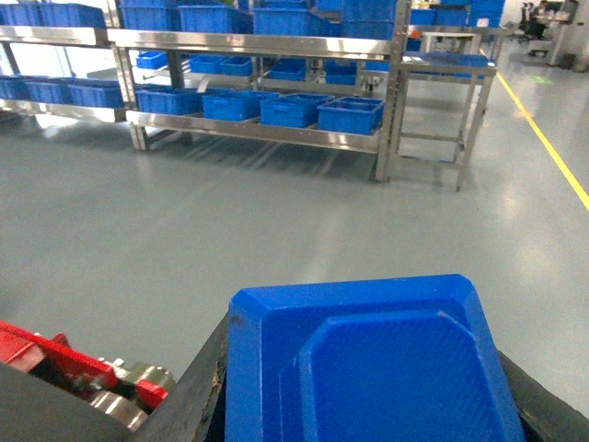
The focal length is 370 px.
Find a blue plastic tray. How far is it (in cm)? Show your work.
Location: (324, 354)
Edges: (228, 358), (498, 358)
Size in pixels = 498 - 228 = 270 px
True size: about 4.8 cm
Distance = focal length * true size / size in pixels = 370 * 4.8 / 270 = 6.6 cm
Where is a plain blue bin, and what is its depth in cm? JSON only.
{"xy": [351, 115], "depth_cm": 224.4}
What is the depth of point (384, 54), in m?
2.004
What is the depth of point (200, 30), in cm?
224.6
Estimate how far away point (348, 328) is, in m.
0.064
